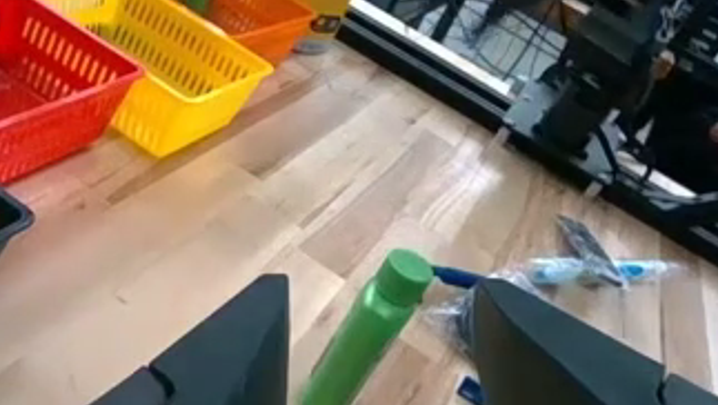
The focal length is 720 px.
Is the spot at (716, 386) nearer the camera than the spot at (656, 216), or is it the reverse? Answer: spot at (716, 386)
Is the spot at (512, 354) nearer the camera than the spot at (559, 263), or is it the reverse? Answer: spot at (512, 354)
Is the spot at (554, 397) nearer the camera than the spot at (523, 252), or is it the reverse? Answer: spot at (554, 397)
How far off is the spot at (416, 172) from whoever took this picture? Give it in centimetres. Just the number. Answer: 61.5
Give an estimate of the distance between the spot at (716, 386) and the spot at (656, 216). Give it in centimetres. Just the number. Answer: 22.7
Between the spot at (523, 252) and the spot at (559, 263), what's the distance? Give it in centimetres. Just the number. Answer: 2.8
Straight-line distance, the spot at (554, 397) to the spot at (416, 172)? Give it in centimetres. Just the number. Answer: 54.0
